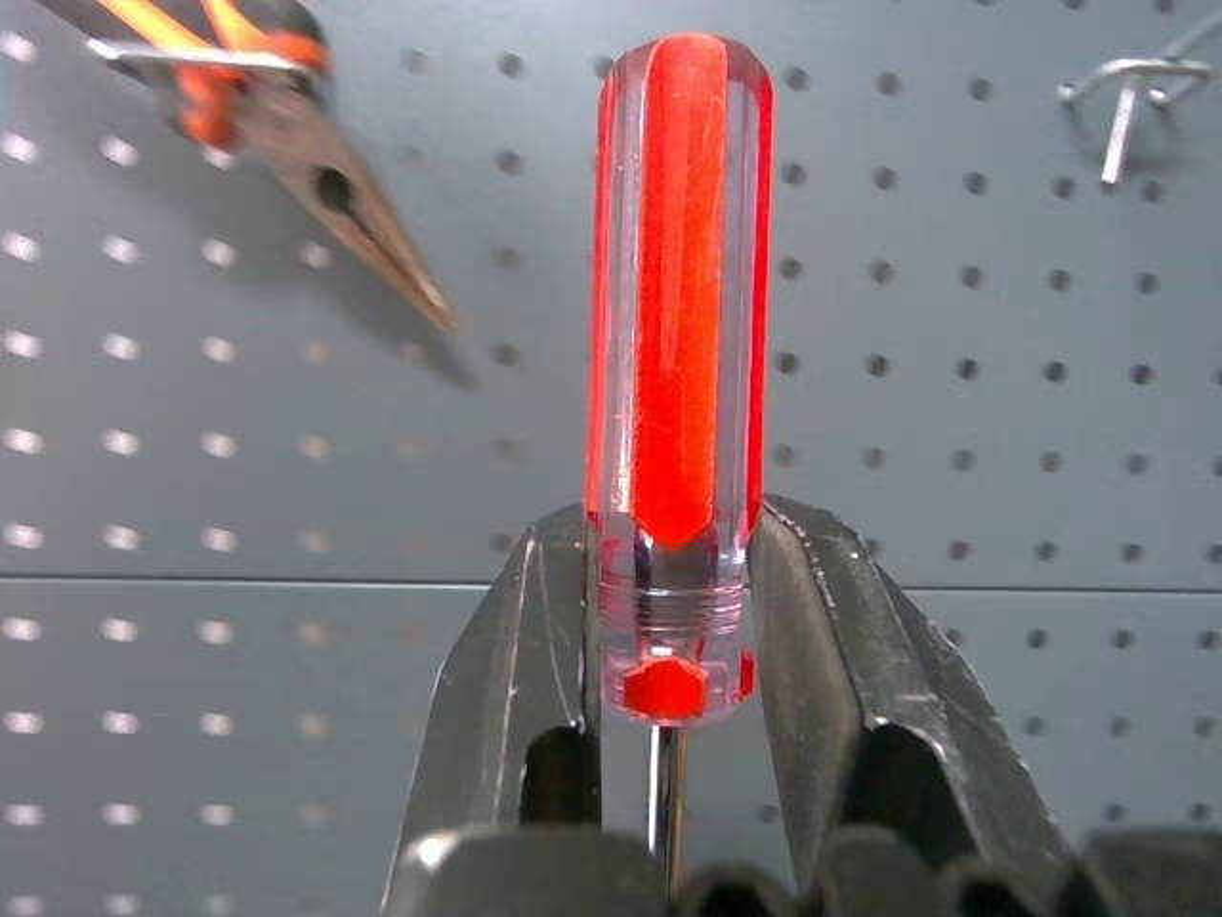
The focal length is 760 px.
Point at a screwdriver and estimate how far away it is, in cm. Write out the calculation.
Location: (684, 106)
Edge pixels: (586, 458), (760, 465)
Apparent span = sqrt((760 - 586)^2 + (465 - 458)^2) = 174 px
Actual span: about 2.4 cm
Distance = focal length * actual span / apparent span = 760 * 2.4 / 174 = 10.5 cm
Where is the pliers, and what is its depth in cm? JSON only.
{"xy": [249, 81], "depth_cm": 14.9}
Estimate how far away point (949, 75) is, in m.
0.191
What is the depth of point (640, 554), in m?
0.100
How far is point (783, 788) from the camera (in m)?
0.081
